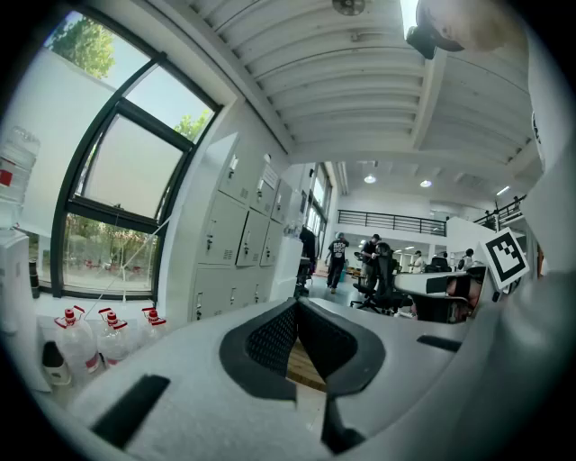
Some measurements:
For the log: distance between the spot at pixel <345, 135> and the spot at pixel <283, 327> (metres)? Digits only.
2.333
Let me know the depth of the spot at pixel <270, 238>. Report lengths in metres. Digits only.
1.306
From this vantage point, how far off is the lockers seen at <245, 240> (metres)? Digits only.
1.005
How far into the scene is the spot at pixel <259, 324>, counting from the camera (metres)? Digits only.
0.065
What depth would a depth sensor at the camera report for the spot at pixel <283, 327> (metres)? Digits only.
0.080
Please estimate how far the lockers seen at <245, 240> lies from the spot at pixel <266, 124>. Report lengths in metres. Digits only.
1.663
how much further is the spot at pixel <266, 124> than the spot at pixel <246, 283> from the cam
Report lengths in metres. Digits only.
0.520
